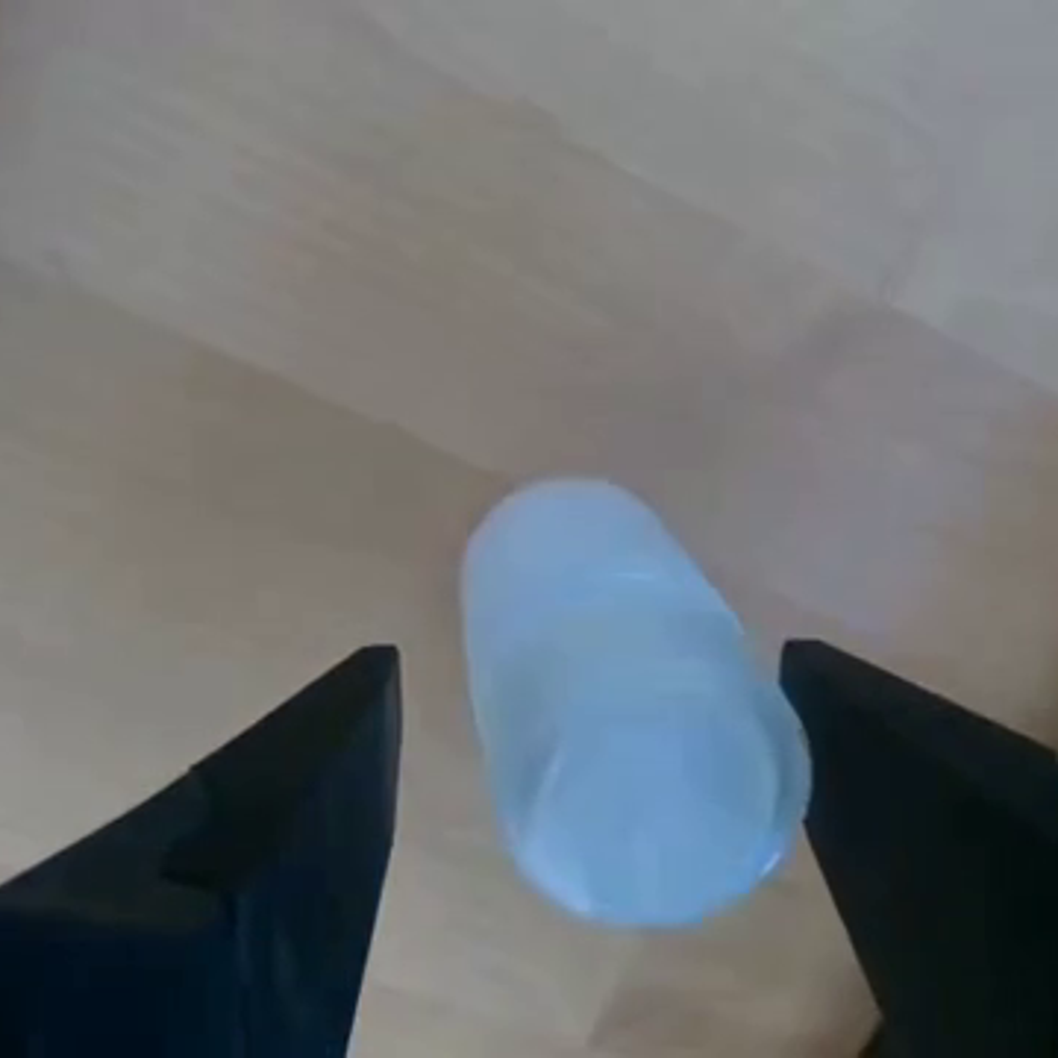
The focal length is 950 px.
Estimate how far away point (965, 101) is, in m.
0.133
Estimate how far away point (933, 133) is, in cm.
13.4
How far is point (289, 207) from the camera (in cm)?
13.0
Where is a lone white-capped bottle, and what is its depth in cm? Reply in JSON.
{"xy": [624, 706], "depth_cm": 9.2}
